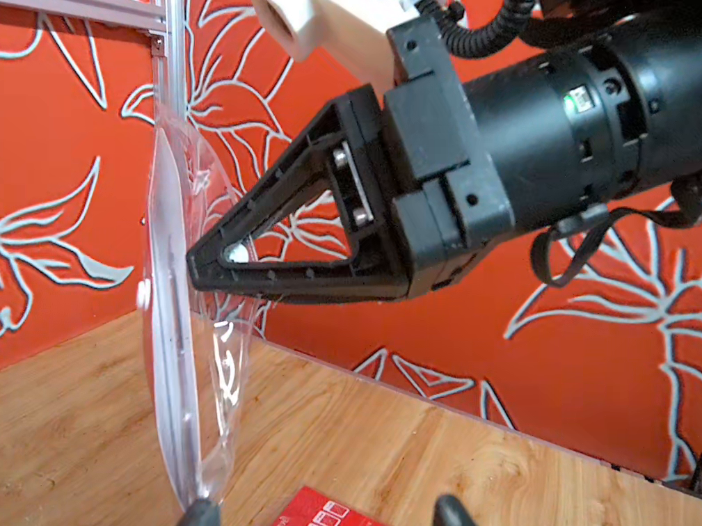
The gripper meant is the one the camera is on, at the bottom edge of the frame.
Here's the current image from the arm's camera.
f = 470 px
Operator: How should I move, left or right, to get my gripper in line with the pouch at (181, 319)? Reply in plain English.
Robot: The pouch at (181, 319) is positioned to the gripper's left.
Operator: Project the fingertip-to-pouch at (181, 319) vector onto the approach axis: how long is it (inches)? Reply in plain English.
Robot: Along where the gripper points, the separation between its tips and the pouch at (181, 319) is 2.9 in.
